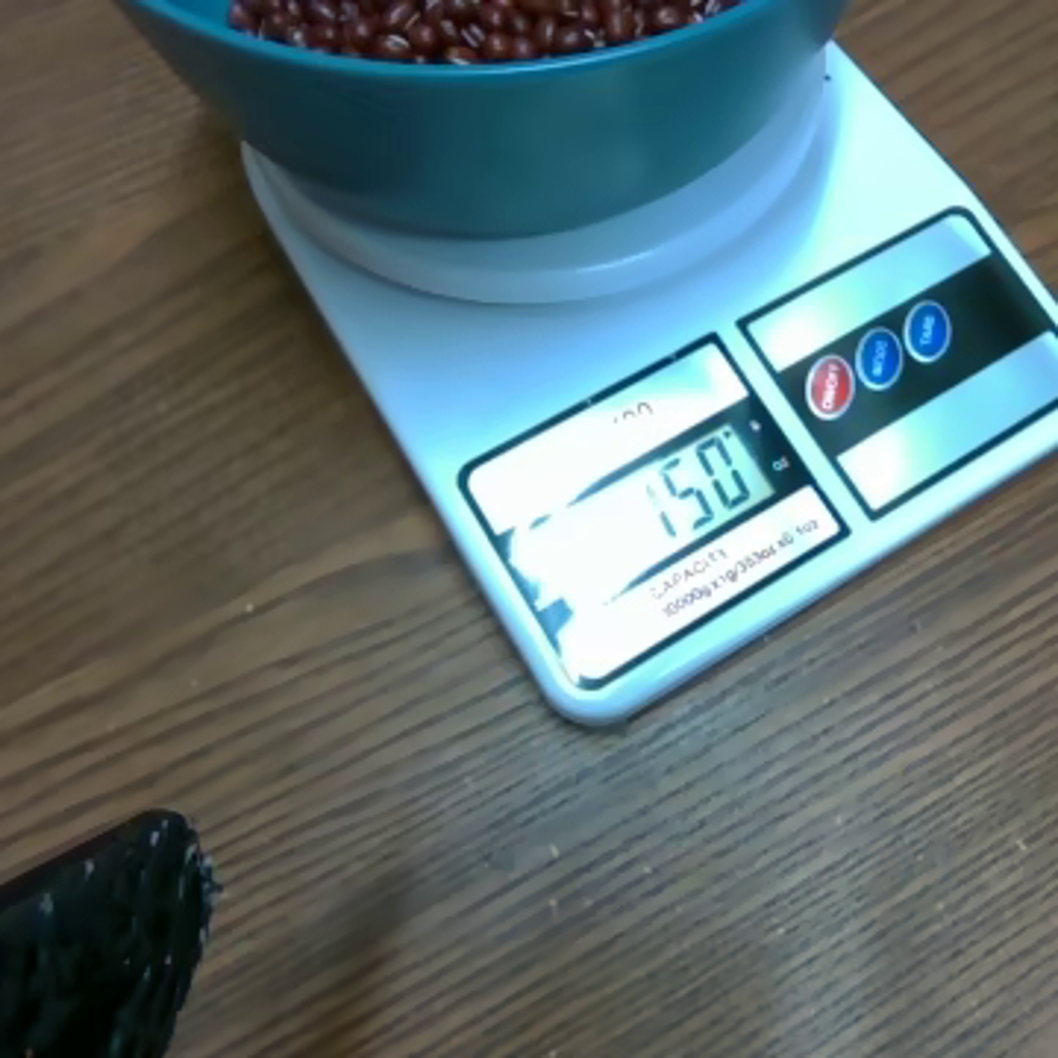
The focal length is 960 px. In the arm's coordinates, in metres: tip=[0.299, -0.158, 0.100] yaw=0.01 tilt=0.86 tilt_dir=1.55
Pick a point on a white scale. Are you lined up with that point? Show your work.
White scale: pixel (712, 386)
Going straight down, the gripper lands at: (652, 905)
Error right in the picture ~ 0.012 m
Error up in the picture ~ 0.108 m
Picture right, in the arm's axes = (cos(yaw), sin(yaw)) = (cos(0.01), sin(0.01)) = (1.000, 0.010)
Picture up, in the arm's axes = (-sin(yaw), cos(yaw)) = (-0.010, 1.000)
Move = error right * picture right + error up * picture up = 0.012 * (1.000, 0.010) + 0.108 * (-0.010, 1.000) = (0.011, 0.108) m
New position = tip + move = (0.299, -0.158) + (0.011, 0.108) = (0.310, -0.050) m
Length of the move = sqrt(0.011**2 + 0.108**2) = 0.109 m
Lined up (within 0.02 m)? 0.109 >= 0.02, so no
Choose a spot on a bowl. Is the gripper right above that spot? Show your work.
Bowl: pixel (509, 148)
Going straight down, the gripper lands at: (652, 905)
Error right in the picture ~ -0.026 m
Error up in the picture ~ 0.115 m
Picture right, in the arm's axes = (cos(yaw), sin(yaw)) = (cos(0.01), sin(0.01)) = (1.000, 0.010)
Picture up, in the arm's axes = (-sin(yaw), cos(yaw)) = (-0.010, 1.000)
Move = error right * picture right + error up * picture up = -0.026 * (1.000, 0.010) + 0.115 * (-0.010, 1.000) = (-0.027, 0.115) m
New position = tip + move = (0.299, -0.158) + (-0.027, 0.115) = (0.272, -0.043) m
Length of the move = sqrt((-0.027)**2 + 0.115**2) = 0.118 m
Lined up (within 0.02 m)? 0.118 >= 0.02, so no
